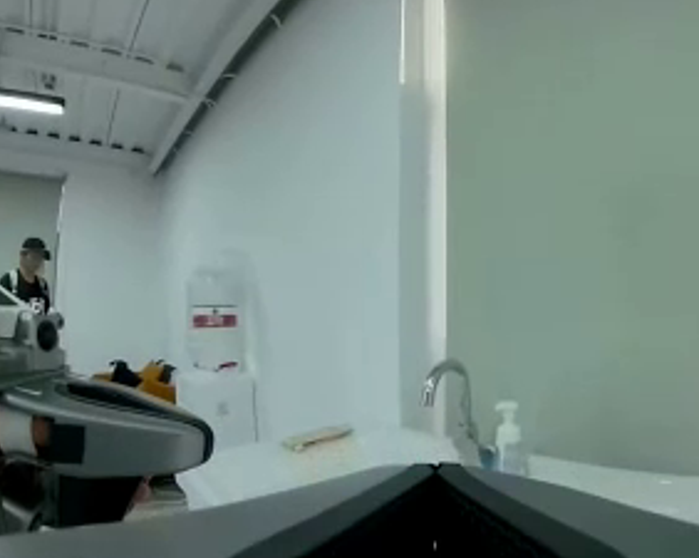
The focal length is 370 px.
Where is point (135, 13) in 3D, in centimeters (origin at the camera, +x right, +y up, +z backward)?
(-141.6, 161.9, -202.8)

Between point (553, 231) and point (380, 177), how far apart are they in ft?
1.706

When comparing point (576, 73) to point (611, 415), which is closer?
point (611, 415)

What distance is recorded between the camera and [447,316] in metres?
1.059

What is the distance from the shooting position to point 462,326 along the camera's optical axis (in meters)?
1.012

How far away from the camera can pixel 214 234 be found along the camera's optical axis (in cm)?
234.4

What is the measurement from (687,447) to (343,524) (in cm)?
85.7

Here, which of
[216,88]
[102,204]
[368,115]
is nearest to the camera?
[368,115]

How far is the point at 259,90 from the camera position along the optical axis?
2.004 m

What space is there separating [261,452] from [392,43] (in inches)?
49.19

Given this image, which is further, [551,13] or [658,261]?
[551,13]

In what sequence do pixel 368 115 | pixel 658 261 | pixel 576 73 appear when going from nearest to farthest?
pixel 658 261, pixel 576 73, pixel 368 115

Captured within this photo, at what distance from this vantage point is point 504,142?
93.3cm

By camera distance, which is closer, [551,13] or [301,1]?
[551,13]

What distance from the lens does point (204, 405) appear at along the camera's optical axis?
161.9cm

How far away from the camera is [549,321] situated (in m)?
0.805

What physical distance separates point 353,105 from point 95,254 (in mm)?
3837

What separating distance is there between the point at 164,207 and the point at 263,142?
2593 millimetres

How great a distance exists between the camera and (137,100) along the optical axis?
3072mm

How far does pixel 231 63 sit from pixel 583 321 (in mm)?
2688

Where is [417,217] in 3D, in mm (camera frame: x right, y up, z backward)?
(190, 179, -1053)

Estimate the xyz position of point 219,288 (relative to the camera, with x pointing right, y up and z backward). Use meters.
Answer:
(-0.600, -0.044, -1.754)

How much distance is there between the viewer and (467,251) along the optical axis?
101.5cm
